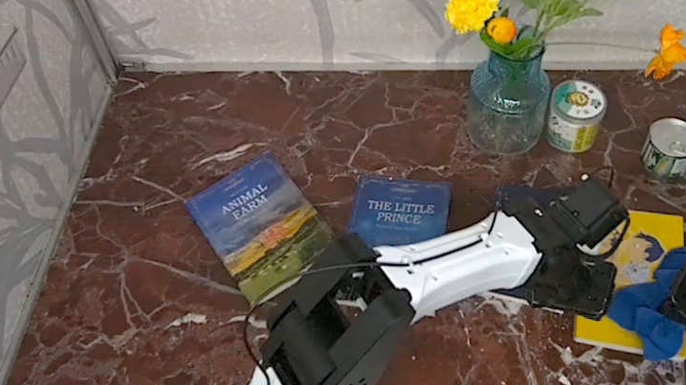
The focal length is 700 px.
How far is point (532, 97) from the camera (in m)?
1.035
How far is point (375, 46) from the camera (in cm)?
124.4
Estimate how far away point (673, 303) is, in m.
0.822
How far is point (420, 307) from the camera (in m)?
0.584
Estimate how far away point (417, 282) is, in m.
0.580
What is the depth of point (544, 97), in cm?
105.3
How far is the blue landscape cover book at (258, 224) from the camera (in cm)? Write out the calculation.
Edge pixels: (215, 258), (300, 190)
Physical span ~ 15.4 cm
Apparent span = sqrt((300 - 215)**2 + (258 - 190)**2) = 109 px
Depth = focal length * physical span / apparent span = 700 * 15.4 / 109 = 98.9 cm
